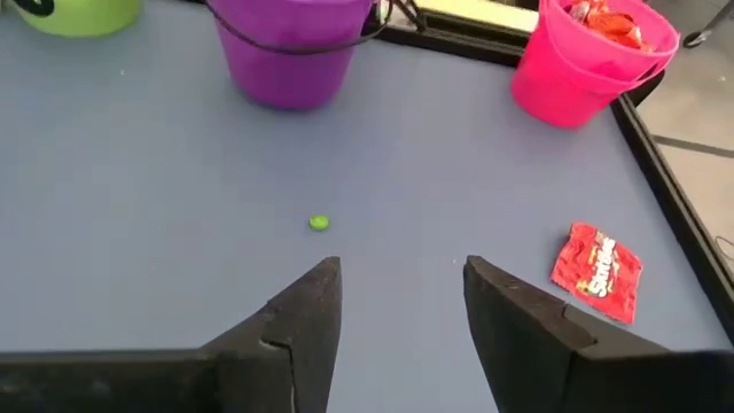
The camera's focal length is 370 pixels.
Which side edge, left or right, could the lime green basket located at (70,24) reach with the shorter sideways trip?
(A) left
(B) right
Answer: A
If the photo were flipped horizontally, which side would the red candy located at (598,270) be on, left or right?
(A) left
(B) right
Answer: A
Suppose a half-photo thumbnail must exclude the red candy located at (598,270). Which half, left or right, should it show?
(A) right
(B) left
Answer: B
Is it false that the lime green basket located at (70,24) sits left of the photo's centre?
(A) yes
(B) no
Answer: B
